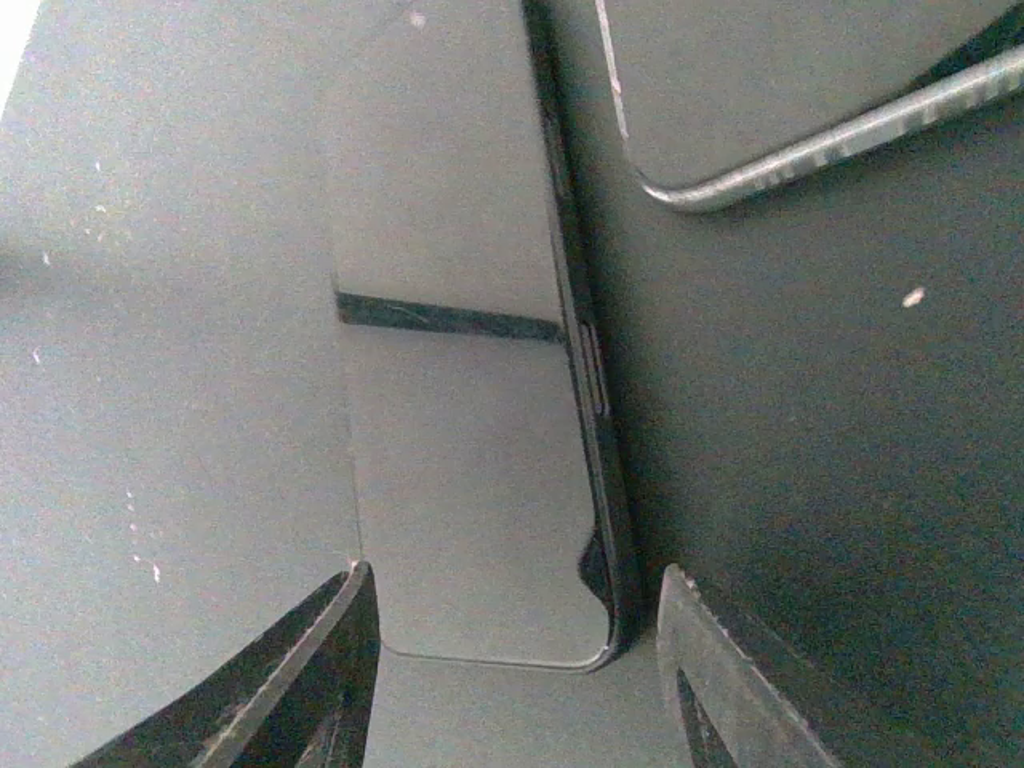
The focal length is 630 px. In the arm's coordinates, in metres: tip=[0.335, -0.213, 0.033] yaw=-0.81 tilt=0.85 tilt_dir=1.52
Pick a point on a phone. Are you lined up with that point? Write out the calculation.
Phone: at (492, 500)
Where the gripper would land, going straight down: (593, 585)
Offset right in the image ≈ -0.025 m
Offset up in the image ≈ 0.014 m
Image right, in the arm's axes = (cos(yaw), sin(yaw)) = (cos(-0.81), sin(-0.81)) = (0.689, -0.724)
Image up, in the arm's axes = (-sin(yaw), cos(yaw)) = (0.724, 0.689)
Move = offset right · image right + offset up · image up = -0.025 · (0.689, -0.724) + 0.014 · (0.724, 0.689) = (-0.007, 0.028) m
Goal = tip + move = (0.335, -0.213) + (-0.007, 0.028) = (0.328, -0.185) m
Distance to move = √((-0.007)² + 0.028²) = 0.029 m
Lined up (within 0.02 m)? 0.029 ≥ 0.02, so no
